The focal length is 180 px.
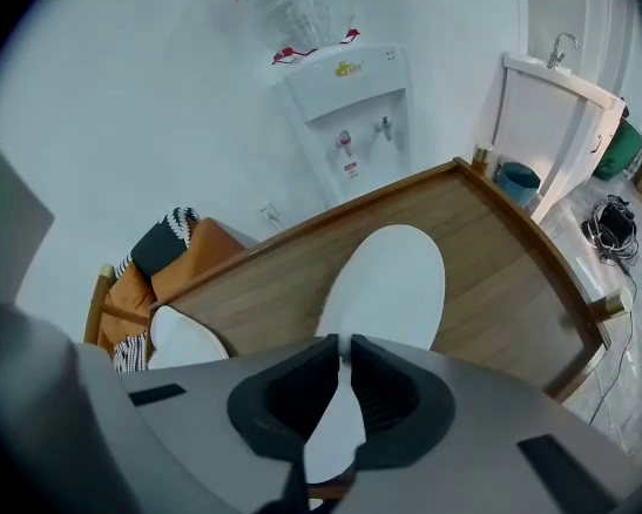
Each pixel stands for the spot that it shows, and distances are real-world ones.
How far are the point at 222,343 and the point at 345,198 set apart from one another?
46.9 cm

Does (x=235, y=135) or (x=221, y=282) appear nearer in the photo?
(x=221, y=282)

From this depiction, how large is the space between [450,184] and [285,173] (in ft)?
2.15

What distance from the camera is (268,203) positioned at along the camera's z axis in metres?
0.80

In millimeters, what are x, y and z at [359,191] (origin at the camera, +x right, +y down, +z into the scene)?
(118, -203, 517)

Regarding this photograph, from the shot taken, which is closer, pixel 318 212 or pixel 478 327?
pixel 478 327

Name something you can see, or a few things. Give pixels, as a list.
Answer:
- white slipper (386,282)

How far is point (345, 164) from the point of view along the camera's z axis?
43.7 cm

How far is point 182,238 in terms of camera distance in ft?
2.34

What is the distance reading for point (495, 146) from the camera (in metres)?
0.62

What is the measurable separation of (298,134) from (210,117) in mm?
417

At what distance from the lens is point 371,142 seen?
0.40 metres

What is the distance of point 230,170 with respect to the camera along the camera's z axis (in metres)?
0.64

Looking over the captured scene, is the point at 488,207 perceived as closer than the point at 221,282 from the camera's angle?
Yes

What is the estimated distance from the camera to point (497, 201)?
143 mm

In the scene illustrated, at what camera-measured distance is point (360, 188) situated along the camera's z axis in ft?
1.66

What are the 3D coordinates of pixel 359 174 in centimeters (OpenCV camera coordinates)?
(10.8, -23.9, 46.9)

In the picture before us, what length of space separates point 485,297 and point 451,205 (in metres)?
0.11
